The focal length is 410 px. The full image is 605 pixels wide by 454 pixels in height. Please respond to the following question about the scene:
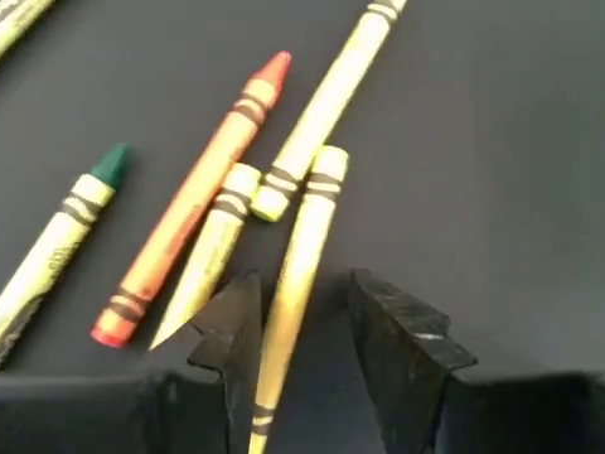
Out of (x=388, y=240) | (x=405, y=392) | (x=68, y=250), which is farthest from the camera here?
(x=388, y=240)

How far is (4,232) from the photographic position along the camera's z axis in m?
0.10

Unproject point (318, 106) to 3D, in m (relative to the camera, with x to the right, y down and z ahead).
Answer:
(0.004, -0.033, 0.115)

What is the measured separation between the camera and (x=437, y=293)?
4.64 inches

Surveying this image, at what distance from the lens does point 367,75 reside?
126 millimetres

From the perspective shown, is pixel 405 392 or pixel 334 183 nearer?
pixel 405 392

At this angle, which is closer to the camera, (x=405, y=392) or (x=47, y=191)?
(x=405, y=392)

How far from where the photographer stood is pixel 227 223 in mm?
103

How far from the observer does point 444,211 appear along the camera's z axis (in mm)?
122

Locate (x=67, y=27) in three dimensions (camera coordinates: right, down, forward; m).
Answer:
(-0.070, -0.060, 0.115)

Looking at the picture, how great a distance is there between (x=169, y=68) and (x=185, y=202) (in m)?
0.04

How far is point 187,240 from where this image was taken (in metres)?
0.11

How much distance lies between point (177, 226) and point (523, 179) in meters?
0.10

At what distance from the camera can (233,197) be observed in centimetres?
10.5

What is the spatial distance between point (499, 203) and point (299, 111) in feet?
0.21

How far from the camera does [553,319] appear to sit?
4.78 inches

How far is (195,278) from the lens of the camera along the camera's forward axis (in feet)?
0.33

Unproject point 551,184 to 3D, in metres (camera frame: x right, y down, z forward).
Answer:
(0.074, -0.013, 0.128)

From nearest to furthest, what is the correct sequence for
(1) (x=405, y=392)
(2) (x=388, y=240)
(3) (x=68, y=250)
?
(1) (x=405, y=392), (3) (x=68, y=250), (2) (x=388, y=240)

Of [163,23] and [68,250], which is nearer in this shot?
[68,250]

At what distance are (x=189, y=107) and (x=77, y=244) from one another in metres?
0.05

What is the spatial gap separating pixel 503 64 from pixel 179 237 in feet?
0.37

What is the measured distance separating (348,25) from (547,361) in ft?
0.37
